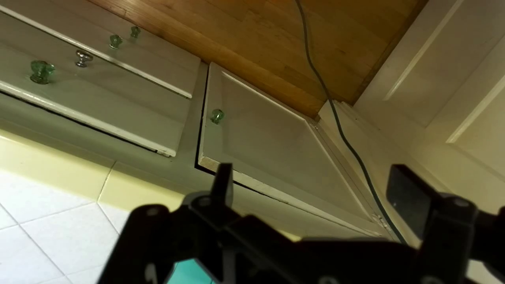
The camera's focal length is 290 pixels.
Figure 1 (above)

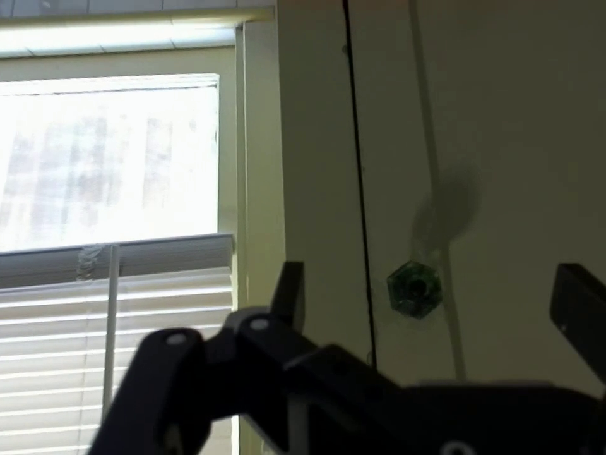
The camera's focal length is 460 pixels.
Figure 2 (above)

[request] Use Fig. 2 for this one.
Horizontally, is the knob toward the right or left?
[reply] Right
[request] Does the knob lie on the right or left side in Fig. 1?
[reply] Left
